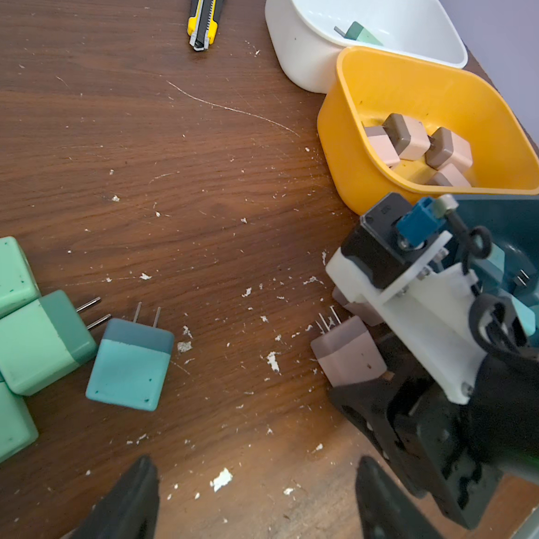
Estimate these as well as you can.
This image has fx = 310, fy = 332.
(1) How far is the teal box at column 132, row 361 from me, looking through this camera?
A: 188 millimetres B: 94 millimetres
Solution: A
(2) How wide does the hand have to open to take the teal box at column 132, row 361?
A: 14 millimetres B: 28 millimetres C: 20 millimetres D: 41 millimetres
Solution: D
